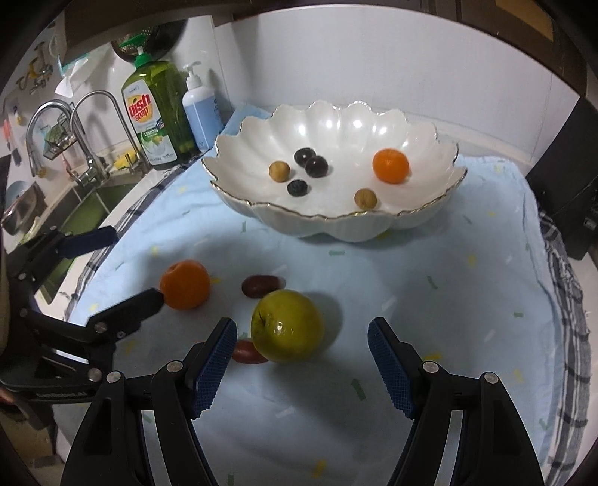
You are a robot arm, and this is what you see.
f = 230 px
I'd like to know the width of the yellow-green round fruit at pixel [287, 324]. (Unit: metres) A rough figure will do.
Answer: Maybe 0.05 metres.
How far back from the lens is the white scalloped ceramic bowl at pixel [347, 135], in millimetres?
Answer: Depth: 309 millimetres.
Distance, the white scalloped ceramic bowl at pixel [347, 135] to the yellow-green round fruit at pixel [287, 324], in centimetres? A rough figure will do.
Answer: About 30 centimetres.
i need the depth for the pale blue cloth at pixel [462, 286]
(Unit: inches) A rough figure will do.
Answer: 7 inches, roughly.
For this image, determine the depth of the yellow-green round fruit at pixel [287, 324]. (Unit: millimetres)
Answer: The yellow-green round fruit at pixel [287, 324] sits about 126 millimetres away.
